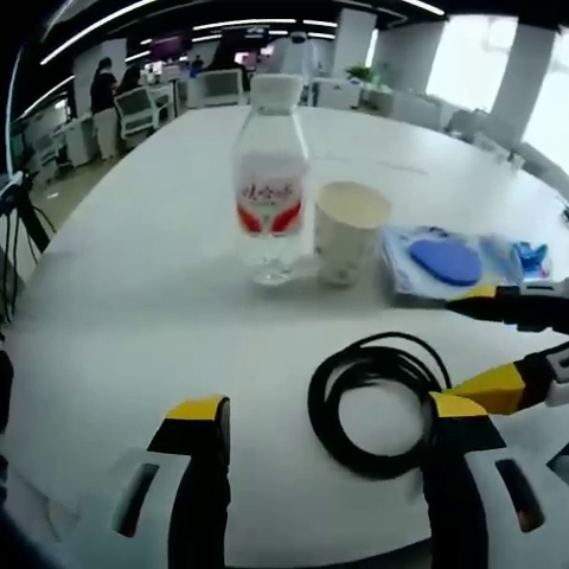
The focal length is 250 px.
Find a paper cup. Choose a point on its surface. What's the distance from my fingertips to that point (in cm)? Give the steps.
Where the fingertips would meet: at (313, 390), depth ~ 12.4 cm
Paper cup: at (349, 231), depth ~ 18.1 cm
Forward = object depth - fingertip depth = 18.1 - 12.4 = 5.7 cm
Right of the fingertips ~ 2.5 cm
Down from the fingertips ~ -9.5 cm
Distance = sqrt(forward**2 + right**2 + down**2) = sqrt(5.7**2 + 2.5**2 + (-9.5)**2) = 11.4 cm
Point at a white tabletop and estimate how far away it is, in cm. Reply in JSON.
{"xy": [128, 296], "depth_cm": 20.2}
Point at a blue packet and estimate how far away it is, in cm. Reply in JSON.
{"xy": [454, 263], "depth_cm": 27.3}
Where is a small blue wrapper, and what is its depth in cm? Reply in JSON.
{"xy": [525, 255], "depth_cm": 30.2}
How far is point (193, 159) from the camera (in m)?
0.399
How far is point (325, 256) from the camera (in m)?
0.215
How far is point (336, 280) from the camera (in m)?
0.236
